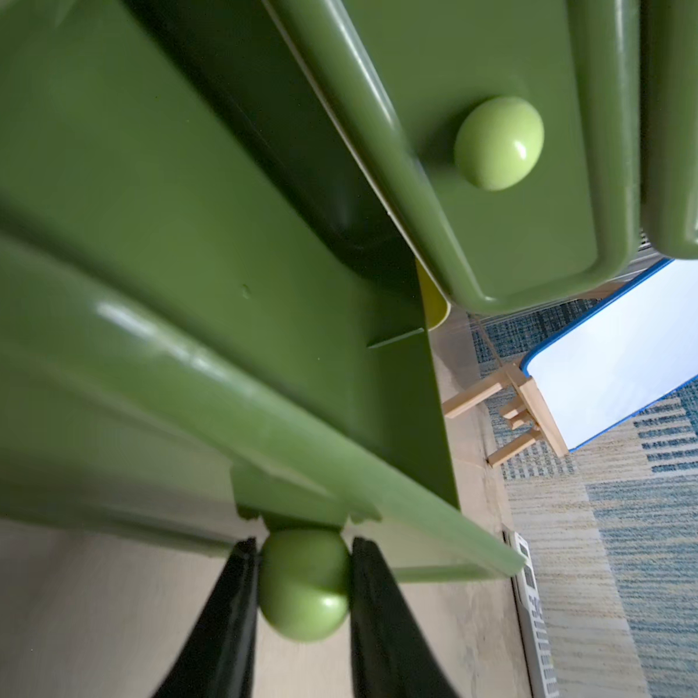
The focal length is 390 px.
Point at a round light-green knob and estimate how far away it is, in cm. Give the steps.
Location: (498, 143)
Edge pixels: (470, 113), (528, 172)
Apparent span = √((528 - 470)² + (172 - 113)²) = 83 px
True span ≈ 2.1 cm
Depth = focal length · true span / apparent span = 390 · 2.1 / 83 = 9.9 cm
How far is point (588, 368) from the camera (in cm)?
39.3
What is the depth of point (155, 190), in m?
0.11
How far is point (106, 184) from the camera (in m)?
0.10
